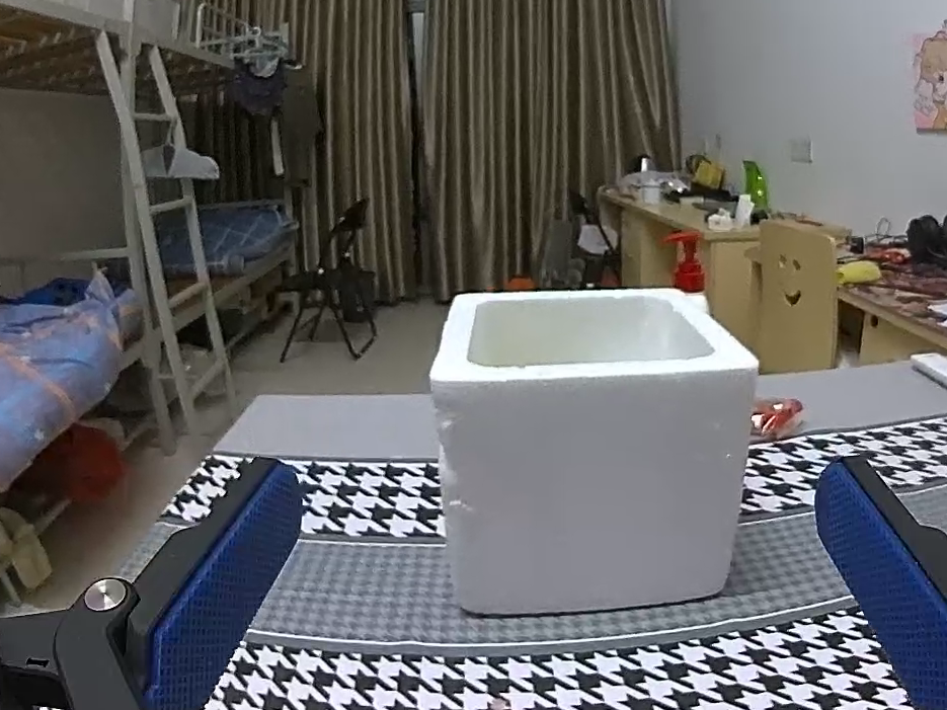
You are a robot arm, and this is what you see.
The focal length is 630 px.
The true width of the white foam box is 16.7 centimetres.
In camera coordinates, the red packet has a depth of 56.8 centimetres.
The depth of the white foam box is 31.7 centimetres.
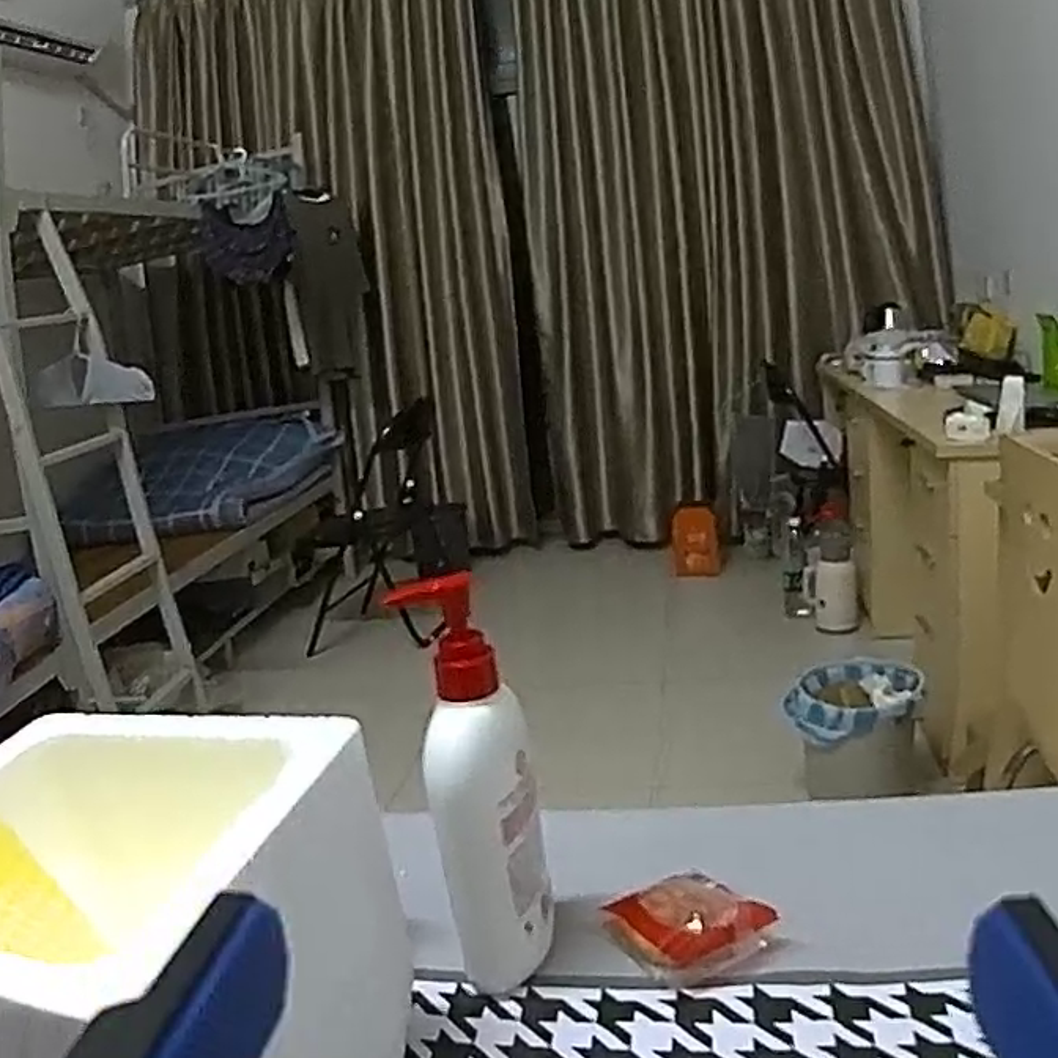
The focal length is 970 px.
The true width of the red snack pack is 6.8 centimetres.
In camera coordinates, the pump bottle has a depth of 41.1 centimetres.
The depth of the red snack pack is 44.9 centimetres.
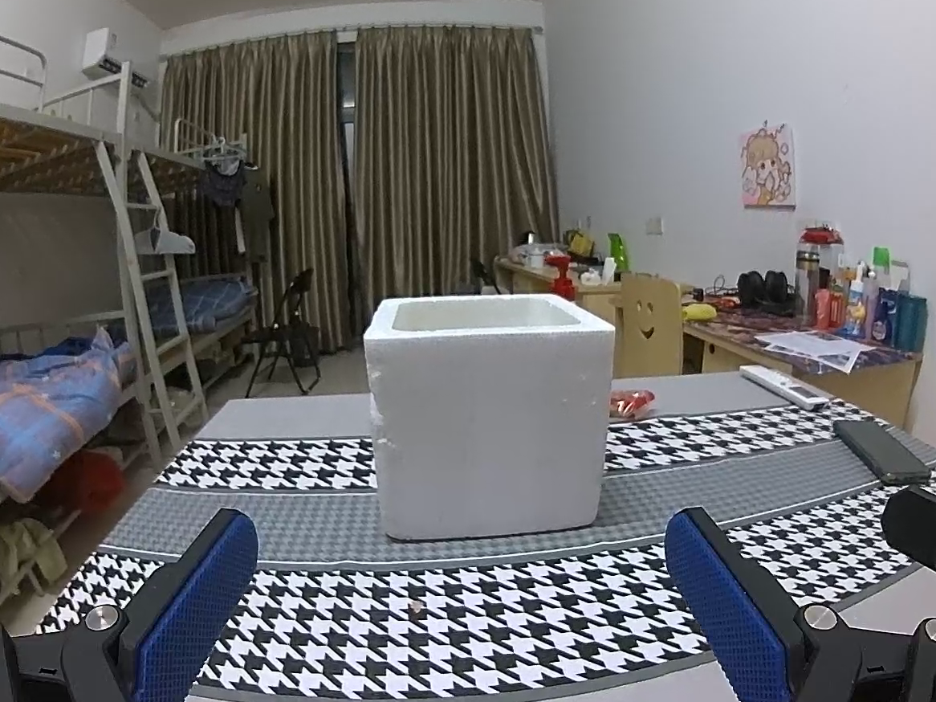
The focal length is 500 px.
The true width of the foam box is 16.7 centimetres.
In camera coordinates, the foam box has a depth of 34.1 centimetres.
